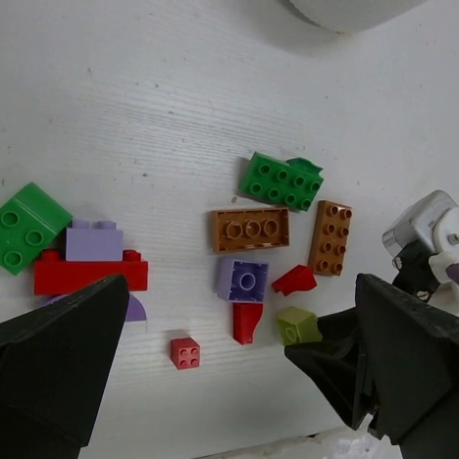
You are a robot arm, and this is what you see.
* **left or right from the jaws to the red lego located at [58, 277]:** Left.
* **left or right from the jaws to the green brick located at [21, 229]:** Left.
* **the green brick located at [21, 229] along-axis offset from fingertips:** 6 cm.
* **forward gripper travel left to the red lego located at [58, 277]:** 4 cm.
